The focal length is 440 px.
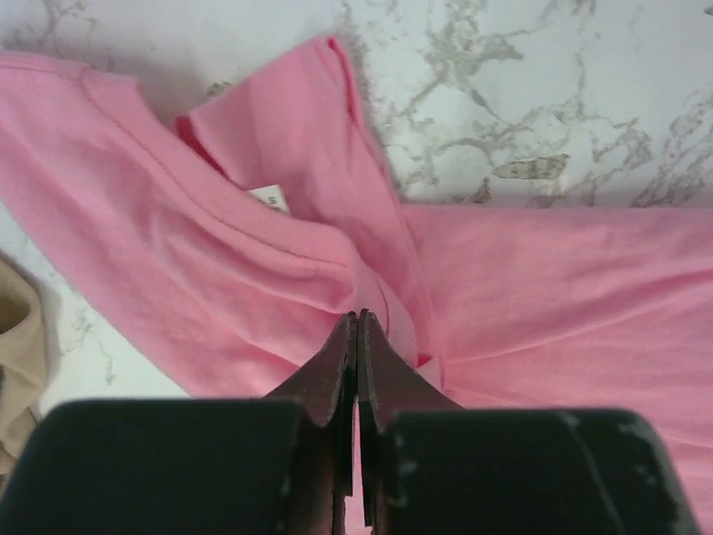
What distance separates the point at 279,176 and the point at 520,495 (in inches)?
6.48

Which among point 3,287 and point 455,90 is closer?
point 455,90

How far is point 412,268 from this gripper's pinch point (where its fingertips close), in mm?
43

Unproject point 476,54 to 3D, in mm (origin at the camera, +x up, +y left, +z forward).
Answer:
(78, -41, 157)

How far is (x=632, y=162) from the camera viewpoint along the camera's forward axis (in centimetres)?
16.1

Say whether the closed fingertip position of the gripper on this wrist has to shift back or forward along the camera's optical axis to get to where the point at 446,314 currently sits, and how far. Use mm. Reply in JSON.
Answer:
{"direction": "forward", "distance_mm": 37}

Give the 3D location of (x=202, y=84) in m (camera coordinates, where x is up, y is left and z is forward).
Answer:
(0.077, 0.067, 0.180)

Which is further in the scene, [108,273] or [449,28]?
[108,273]

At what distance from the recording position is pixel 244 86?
0.555ft

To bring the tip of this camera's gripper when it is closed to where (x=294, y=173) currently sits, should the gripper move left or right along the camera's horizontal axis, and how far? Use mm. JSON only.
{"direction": "left", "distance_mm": 26}

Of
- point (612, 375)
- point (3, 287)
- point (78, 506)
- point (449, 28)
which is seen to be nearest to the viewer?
point (78, 506)

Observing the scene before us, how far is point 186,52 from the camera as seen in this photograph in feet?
0.577

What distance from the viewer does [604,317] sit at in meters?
0.171

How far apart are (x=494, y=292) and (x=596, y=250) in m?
0.042

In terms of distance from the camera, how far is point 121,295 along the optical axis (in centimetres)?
19.3

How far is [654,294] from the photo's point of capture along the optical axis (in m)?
0.166

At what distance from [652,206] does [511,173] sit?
0.178 ft

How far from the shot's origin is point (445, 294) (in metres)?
0.184

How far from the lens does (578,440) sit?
32 millimetres

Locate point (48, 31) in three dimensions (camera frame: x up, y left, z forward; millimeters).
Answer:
(101, 133, 183)

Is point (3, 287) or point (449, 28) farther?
point (3, 287)

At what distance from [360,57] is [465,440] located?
0.533ft

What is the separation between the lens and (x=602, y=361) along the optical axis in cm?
18.1

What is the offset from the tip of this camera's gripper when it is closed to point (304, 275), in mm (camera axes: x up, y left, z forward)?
(16, 22, 32)

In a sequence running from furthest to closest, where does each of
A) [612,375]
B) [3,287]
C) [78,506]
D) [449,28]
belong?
1. [3,287]
2. [612,375]
3. [449,28]
4. [78,506]

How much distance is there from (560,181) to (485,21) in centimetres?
6.5

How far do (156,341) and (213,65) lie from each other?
12.3 centimetres
